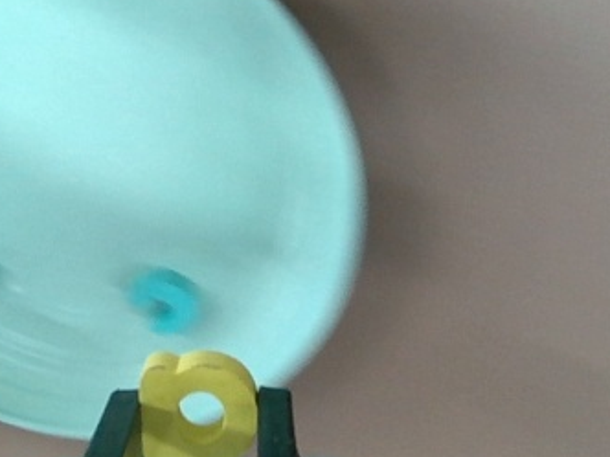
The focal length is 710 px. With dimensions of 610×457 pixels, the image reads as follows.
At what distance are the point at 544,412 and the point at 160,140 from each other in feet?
0.59

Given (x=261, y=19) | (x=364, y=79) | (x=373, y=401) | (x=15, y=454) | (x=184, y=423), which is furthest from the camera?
(x=15, y=454)

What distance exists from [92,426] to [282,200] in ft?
0.38

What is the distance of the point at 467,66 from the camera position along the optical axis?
22.3 centimetres

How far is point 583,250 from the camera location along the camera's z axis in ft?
0.83

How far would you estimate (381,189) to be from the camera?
0.24 metres

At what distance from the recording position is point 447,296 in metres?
0.27

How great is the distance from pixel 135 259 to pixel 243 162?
0.186ft

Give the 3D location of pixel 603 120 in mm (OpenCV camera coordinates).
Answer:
(94, -35, 231)

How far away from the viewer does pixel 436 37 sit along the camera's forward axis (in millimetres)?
219

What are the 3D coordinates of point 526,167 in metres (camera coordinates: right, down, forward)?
(0.072, -0.020, 0.240)

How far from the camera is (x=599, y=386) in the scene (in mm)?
282

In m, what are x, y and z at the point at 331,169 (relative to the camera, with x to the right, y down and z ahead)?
(0.008, -0.019, 0.222)

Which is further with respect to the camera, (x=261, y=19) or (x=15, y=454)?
(x=15, y=454)

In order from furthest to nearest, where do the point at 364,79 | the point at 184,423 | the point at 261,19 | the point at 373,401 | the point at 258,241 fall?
the point at 373,401 > the point at 258,241 > the point at 364,79 > the point at 261,19 > the point at 184,423

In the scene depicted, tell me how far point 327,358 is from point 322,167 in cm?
8.9

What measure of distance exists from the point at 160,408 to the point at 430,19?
0.456 ft

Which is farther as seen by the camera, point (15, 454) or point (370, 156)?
point (15, 454)

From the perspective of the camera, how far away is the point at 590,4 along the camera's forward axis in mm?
213

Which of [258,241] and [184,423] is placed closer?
[184,423]

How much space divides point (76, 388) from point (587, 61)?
214 mm

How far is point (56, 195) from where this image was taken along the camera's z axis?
0.24m

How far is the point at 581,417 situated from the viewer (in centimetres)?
29.0
